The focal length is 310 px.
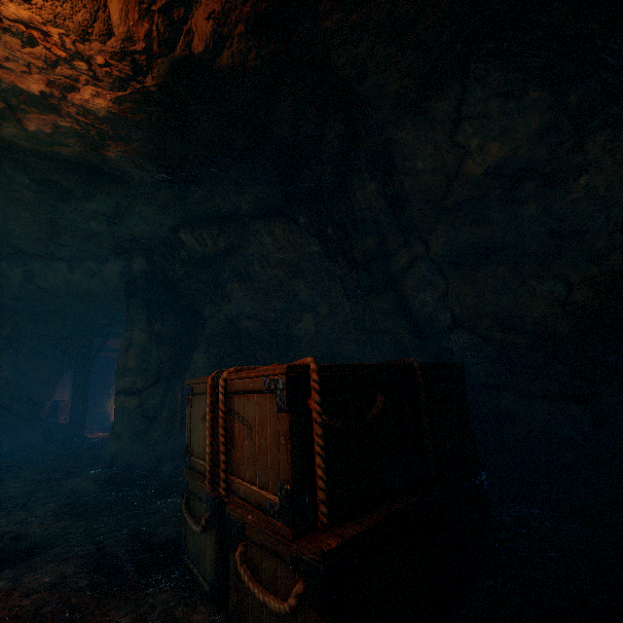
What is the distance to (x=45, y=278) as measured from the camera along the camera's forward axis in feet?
27.6

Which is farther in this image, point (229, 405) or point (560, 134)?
point (560, 134)

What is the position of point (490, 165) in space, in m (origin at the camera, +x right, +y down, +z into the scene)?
(2.39, -1.94, 4.16)

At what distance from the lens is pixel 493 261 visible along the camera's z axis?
465 cm

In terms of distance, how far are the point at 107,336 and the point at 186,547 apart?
12.9 metres

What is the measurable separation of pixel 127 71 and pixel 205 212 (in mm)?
3722

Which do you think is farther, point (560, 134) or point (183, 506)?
point (560, 134)

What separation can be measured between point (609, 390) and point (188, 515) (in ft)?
15.0

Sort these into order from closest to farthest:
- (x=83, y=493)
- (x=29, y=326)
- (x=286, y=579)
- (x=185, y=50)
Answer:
1. (x=286, y=579)
2. (x=185, y=50)
3. (x=83, y=493)
4. (x=29, y=326)

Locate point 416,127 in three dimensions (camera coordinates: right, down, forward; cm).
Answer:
(150, -265, 447)

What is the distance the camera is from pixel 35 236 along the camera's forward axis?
7.06 metres

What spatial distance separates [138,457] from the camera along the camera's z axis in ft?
22.2

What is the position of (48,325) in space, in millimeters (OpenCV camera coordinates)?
(-9523, 510, 11266)

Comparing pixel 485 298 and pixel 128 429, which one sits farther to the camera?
pixel 128 429

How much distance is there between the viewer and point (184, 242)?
6930 millimetres

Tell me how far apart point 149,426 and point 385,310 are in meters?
6.09

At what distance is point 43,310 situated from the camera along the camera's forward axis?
10297mm

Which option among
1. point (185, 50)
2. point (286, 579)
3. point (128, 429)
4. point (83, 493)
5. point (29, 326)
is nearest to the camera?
point (286, 579)

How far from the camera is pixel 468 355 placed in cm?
523

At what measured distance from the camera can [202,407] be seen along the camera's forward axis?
294 cm

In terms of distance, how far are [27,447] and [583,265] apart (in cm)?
1550

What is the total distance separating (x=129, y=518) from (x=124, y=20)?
5467mm

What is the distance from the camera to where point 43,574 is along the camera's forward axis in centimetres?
271
